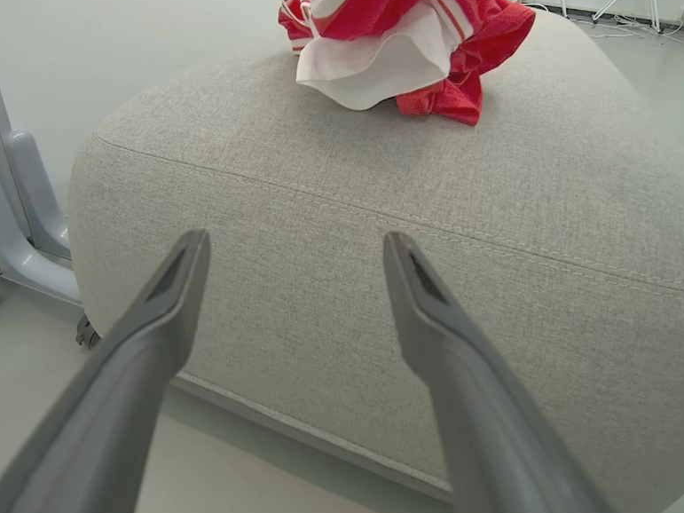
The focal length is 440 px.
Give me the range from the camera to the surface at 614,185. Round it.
31 centimeters.
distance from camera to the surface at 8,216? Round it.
52 centimeters.
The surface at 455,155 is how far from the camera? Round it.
32 centimeters.
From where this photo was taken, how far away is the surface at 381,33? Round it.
30 centimeters.
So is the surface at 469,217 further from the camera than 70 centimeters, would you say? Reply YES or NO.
NO.
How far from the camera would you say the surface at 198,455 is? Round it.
47 centimeters.
